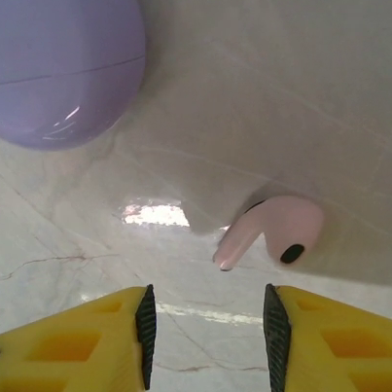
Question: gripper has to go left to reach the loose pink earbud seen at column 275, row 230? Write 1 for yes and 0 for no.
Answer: 0

